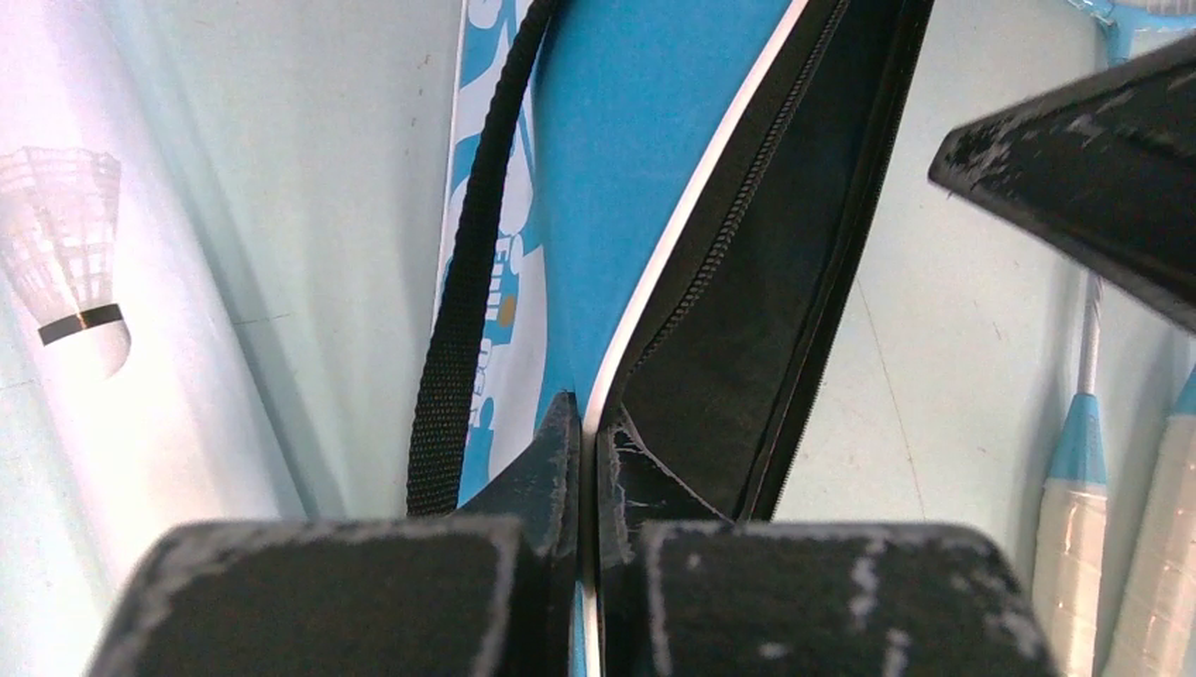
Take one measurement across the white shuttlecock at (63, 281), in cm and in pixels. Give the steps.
Real span ≈ 7.8 cm
Edges: (56, 149), (69, 373)
Span in the image = √((69 - 56)² + (373 - 149)²) = 224 px
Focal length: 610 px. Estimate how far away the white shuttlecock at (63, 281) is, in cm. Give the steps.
Distance = focal length × real span / span in the image = 610 × 7.8 / 224 = 21.2 cm
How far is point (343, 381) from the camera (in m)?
0.272
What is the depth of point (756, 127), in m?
0.122
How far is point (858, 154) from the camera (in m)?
0.301
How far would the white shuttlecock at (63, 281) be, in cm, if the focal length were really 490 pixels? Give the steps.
Distance = focal length × real span / span in the image = 490 × 7.8 / 224 = 17.1 cm
